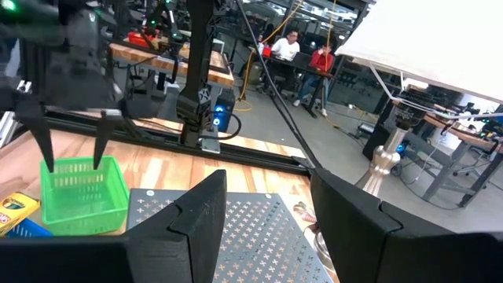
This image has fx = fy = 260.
approach-axis distance from the jaw tips to the yellow crayon pack: 17.2 centimeters.
the yellow crayon pack offset left or right of the gripper: 30.0 centimeters to the left.
EE vertical move in image to aim at the yellow crayon pack: Down.
